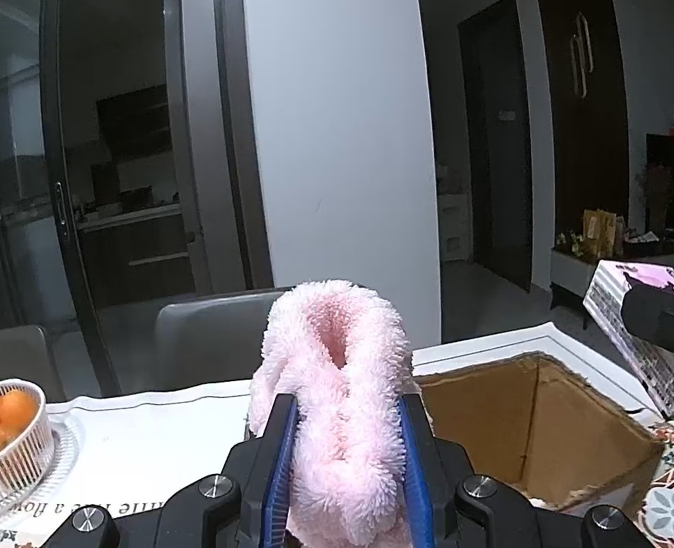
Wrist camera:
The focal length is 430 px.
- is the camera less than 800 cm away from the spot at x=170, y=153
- Yes
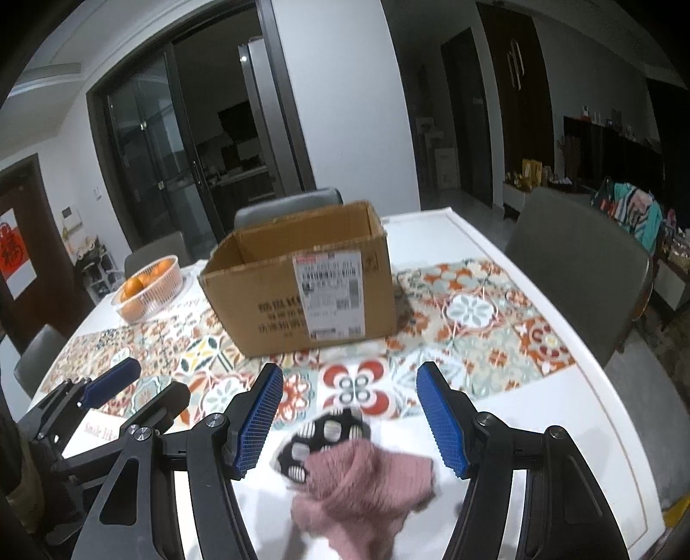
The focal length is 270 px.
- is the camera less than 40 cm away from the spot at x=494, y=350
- Yes
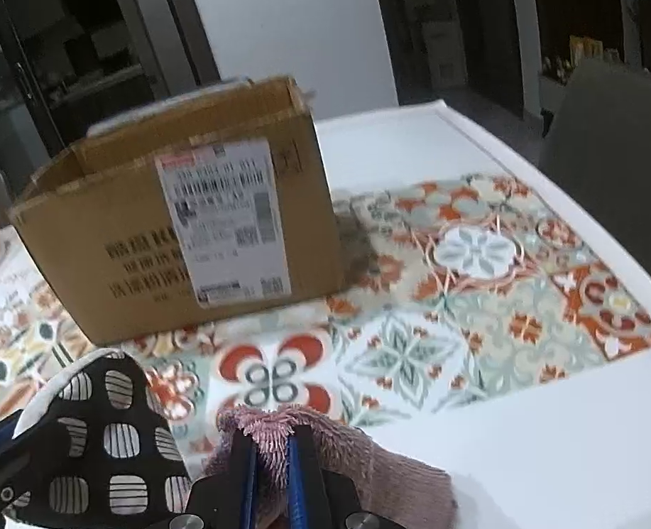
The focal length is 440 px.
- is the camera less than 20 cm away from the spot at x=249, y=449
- Yes
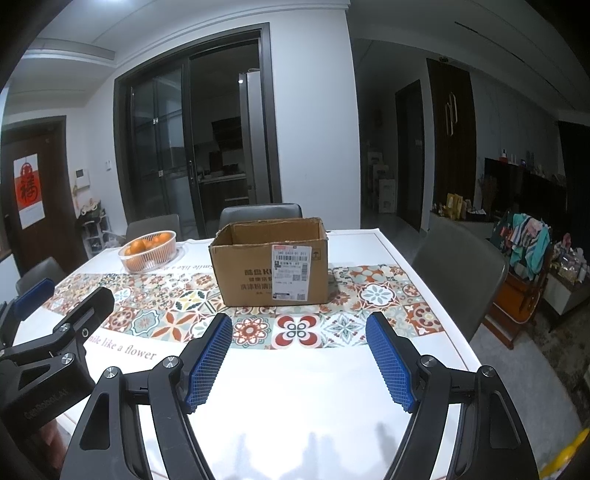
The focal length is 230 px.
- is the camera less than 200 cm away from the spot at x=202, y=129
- No
